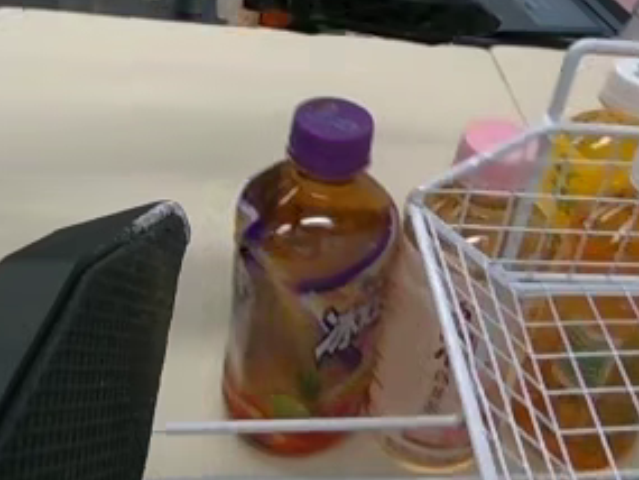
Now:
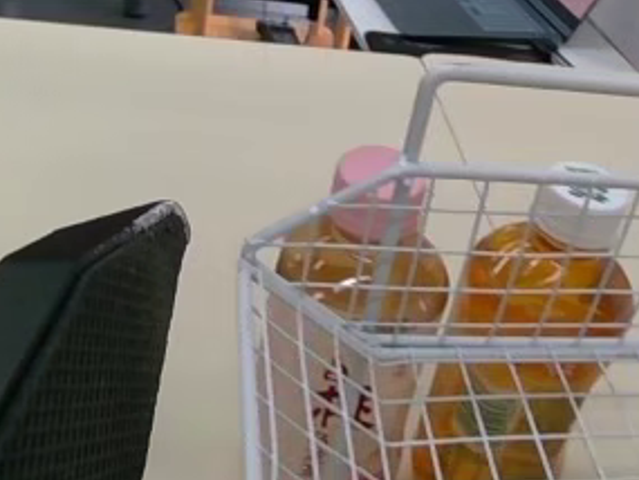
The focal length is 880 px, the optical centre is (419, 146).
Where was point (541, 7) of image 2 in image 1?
[592, 2]
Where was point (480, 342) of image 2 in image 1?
[602, 279]
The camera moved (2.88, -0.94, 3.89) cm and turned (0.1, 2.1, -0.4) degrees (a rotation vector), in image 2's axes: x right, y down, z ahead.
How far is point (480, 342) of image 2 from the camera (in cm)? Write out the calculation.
Same point in image 1: (602, 279)
Lens distortion: small
With the camera's turn undone = (602, 279) rotated by (-0.1, -2.1, 0.4) degrees = (568, 281)
Parallax in x = 568 - 480 = 88 px
Pixels from centre = 568 - 419 = 149 px
Depth = (focal length * move right - pixels from centre * move ahead) / parallax = (880 * 2.88 - 149 * 3.89) / 88 = (2534.4 - 579.61) / 88 = 1954.79 / 88 = 22.2 cm
